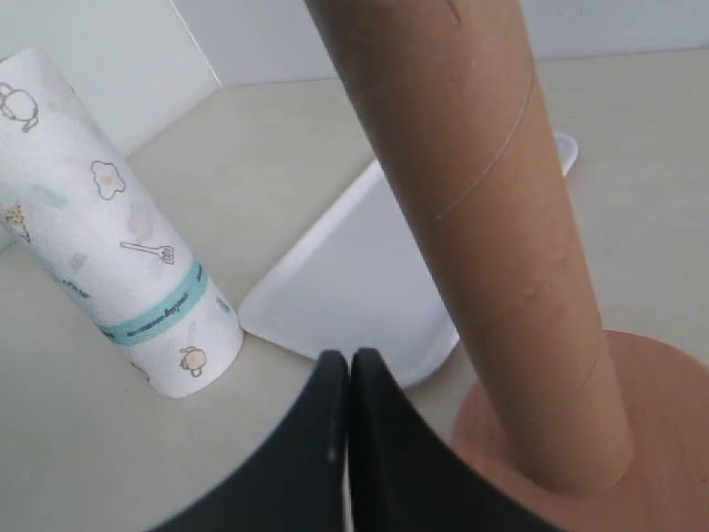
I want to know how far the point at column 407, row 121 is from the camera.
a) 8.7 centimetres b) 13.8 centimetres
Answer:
b
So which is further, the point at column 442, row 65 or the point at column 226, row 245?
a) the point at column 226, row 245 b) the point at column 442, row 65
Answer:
a
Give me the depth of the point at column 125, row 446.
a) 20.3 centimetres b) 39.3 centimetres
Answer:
b
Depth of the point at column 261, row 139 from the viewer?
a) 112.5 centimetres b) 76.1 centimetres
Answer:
b
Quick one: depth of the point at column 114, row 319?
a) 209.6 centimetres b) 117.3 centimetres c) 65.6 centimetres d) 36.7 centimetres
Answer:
d
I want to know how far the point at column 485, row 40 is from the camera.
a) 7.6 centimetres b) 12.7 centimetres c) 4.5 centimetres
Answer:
b
